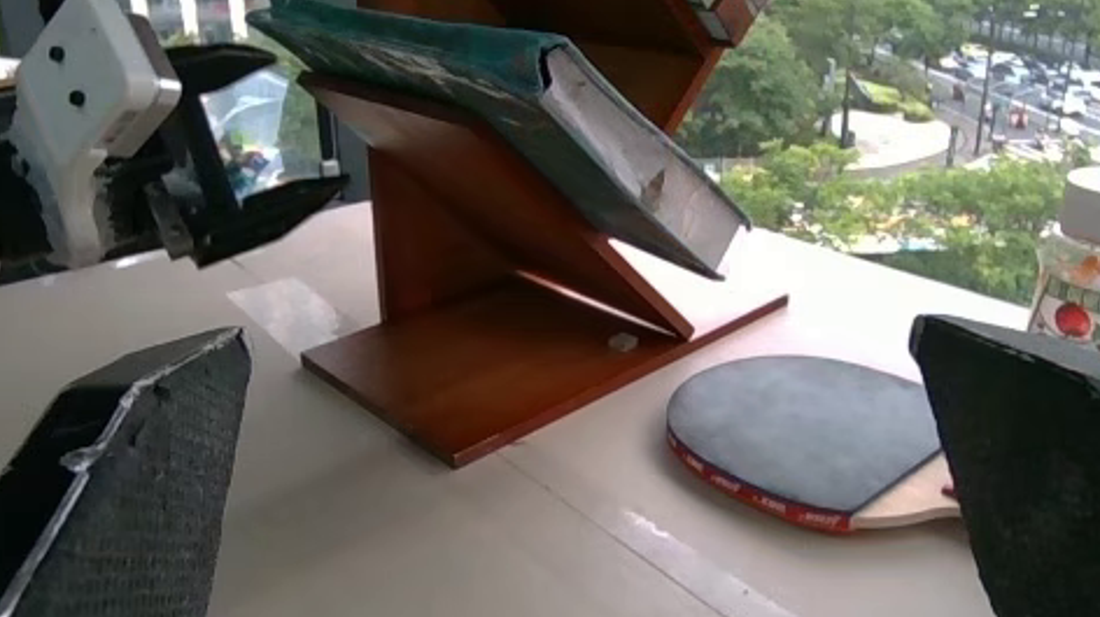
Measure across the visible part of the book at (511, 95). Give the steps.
True size ≈ 20.0 cm
Edges: (359, 9), (744, 226)
Size in pixels = √((744 − 359)² + (226 − 9)²) = 442 px
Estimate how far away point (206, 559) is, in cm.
8.7
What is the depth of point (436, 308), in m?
0.579
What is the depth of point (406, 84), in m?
0.413
